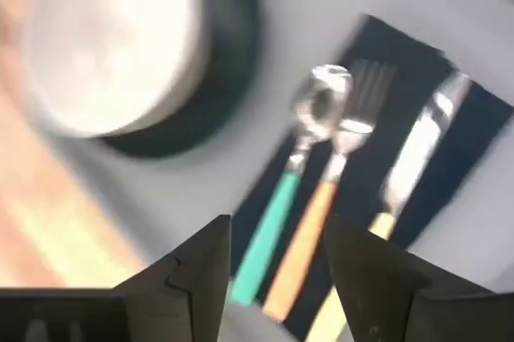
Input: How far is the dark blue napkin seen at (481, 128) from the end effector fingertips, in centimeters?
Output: 17.4 cm
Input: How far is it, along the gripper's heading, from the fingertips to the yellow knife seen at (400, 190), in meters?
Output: 0.097 m
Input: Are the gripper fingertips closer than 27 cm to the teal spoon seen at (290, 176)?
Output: yes
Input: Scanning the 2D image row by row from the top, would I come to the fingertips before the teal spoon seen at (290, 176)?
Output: no
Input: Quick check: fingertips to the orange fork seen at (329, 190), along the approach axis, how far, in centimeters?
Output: 11.0 cm
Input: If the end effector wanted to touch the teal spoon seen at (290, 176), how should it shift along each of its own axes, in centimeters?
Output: right: 2.1 cm, down: 2.9 cm, forward: 12.5 cm
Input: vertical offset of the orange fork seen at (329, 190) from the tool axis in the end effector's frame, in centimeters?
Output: down: 3.5 cm
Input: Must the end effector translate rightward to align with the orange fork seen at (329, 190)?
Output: yes
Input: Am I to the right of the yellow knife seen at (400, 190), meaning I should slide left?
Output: no
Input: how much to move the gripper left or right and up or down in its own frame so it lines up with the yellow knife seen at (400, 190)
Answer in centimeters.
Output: right: 9.3 cm, down: 2.9 cm
